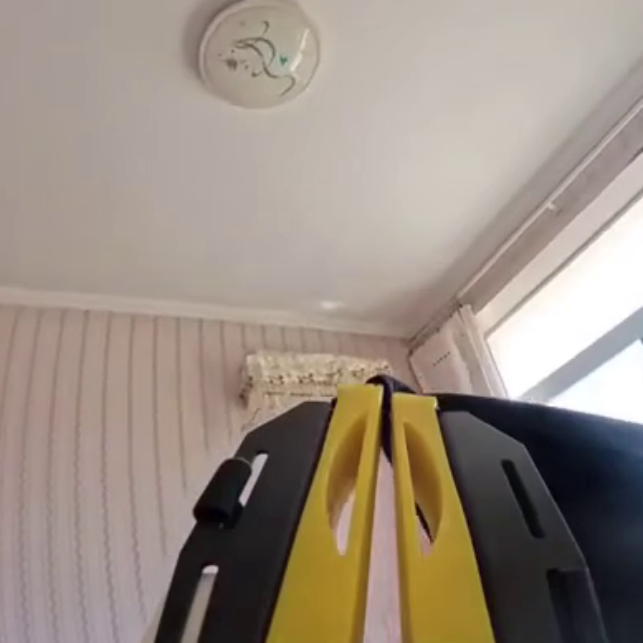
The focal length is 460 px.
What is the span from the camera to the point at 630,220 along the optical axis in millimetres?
2132

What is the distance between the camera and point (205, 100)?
1.75 m

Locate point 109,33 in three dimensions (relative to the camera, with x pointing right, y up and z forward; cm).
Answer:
(-80.3, 106.4, 147.6)

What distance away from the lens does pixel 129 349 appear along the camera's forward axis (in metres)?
2.46

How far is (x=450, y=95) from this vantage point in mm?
1837

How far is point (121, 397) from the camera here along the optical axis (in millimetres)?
2276

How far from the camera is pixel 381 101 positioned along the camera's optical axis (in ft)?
6.05

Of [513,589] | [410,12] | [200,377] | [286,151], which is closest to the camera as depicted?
[513,589]

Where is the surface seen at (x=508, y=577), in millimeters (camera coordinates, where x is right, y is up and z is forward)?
(30, -41, 63)

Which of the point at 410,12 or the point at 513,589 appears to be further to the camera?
the point at 410,12

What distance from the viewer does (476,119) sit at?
192.8 cm

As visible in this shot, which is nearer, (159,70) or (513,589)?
(513,589)

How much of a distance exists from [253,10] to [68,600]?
7.919 ft

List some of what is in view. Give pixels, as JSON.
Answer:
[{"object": "round ceiling lamp", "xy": [258, 52]}]

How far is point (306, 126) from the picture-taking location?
190.1cm

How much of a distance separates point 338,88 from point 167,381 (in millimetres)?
1638

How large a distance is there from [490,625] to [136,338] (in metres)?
2.67

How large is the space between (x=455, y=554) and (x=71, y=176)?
89.04 inches
